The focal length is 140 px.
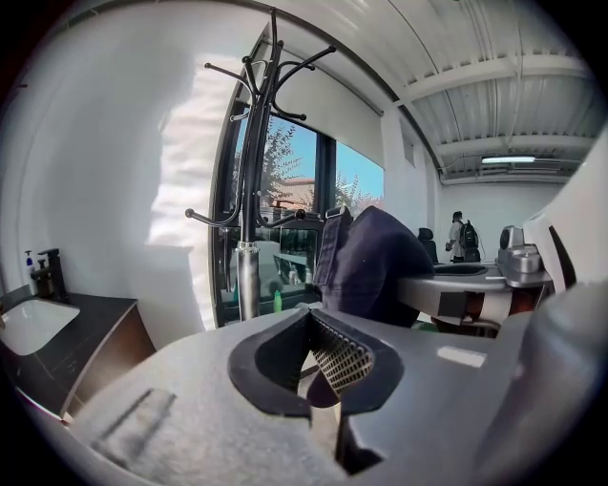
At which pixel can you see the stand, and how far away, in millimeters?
[250,188], 284 millimeters

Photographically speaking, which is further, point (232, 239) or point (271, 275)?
point (271, 275)

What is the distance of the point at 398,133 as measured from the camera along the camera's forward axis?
126.2 centimetres

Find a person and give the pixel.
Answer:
(456,234)

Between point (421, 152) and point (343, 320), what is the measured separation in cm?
308.1

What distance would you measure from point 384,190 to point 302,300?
4.573 feet

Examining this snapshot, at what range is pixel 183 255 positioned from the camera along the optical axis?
1.362 feet

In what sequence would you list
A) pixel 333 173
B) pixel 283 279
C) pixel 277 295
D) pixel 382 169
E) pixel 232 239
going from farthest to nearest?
pixel 382 169, pixel 283 279, pixel 333 173, pixel 232 239, pixel 277 295

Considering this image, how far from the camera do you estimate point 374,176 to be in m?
1.355

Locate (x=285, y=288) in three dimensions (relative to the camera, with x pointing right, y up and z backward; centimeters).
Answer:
(-15.3, -38.7, -118.0)

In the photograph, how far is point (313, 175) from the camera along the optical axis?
104.0 centimetres

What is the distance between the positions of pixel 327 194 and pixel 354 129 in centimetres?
71.8

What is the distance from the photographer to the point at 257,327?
0.246 ft

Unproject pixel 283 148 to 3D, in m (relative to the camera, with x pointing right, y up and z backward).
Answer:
(-0.147, 0.656, -0.886)

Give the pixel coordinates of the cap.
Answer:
(376, 262)

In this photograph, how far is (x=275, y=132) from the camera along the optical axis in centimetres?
83.8

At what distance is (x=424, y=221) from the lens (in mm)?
1930

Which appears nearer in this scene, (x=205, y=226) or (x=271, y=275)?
(x=205, y=226)

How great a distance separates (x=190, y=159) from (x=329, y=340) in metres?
0.624

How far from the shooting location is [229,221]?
0.286 metres
